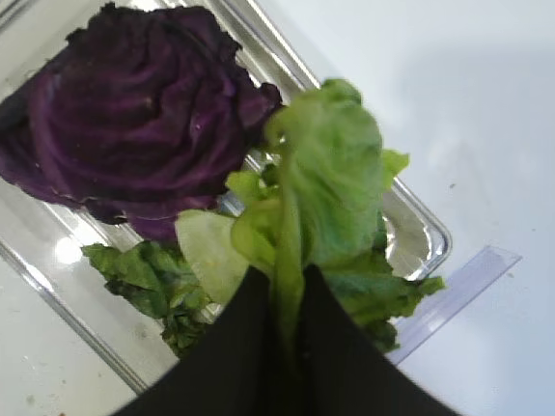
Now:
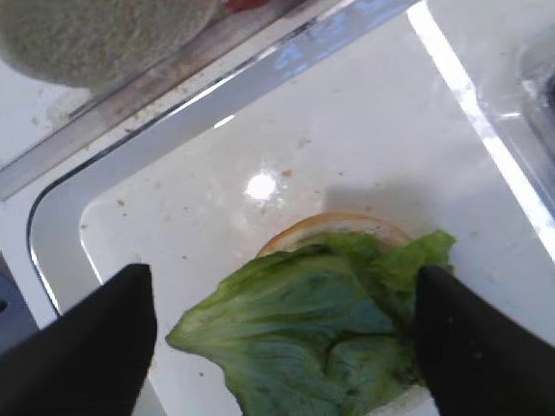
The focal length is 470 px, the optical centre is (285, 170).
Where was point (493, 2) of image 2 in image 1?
out of view
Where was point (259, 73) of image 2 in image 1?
out of view
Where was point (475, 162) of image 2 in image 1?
out of view
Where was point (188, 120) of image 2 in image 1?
out of view
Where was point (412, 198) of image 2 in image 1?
out of view
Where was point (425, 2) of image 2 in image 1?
out of view
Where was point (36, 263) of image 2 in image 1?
out of view
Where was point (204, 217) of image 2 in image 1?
out of view
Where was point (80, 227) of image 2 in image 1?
out of view
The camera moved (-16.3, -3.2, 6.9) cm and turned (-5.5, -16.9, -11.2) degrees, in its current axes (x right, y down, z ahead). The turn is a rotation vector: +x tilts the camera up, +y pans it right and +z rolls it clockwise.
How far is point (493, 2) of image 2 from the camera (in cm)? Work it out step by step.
Match in image 1: out of view, so can't triangulate
Depth by eye ≈ 19.2 cm
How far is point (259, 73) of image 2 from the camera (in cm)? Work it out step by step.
Match in image 1: out of view, so can't triangulate
Depth by eye ≈ 20.7 cm
